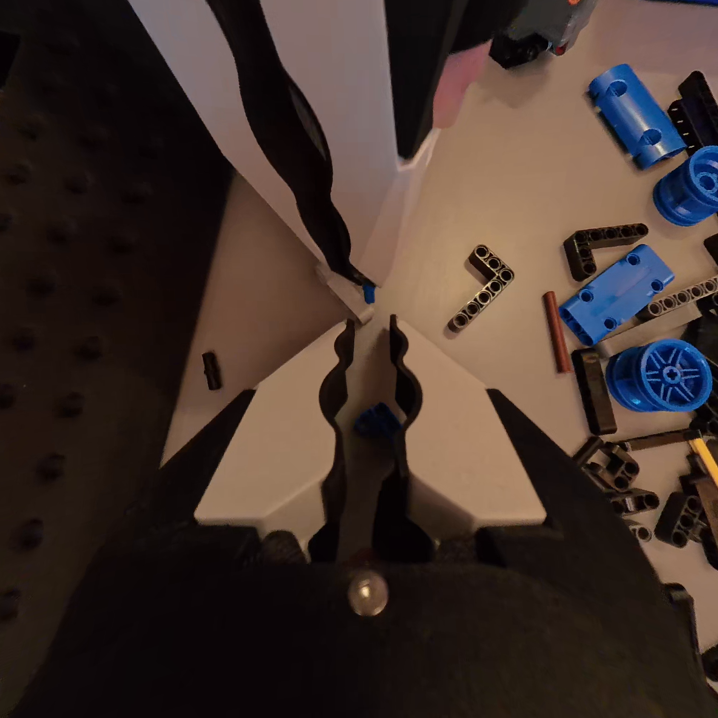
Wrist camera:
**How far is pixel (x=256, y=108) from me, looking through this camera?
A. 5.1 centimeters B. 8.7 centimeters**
B.

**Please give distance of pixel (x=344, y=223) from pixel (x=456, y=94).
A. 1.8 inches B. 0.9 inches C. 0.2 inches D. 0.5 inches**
A.

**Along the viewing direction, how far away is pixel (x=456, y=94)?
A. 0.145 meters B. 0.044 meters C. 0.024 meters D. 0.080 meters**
D.

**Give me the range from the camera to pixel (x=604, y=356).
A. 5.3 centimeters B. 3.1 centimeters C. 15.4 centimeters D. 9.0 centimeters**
C.

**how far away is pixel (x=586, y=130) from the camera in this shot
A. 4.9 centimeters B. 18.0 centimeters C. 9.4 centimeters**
B.

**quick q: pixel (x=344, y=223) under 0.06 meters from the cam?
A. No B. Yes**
A.

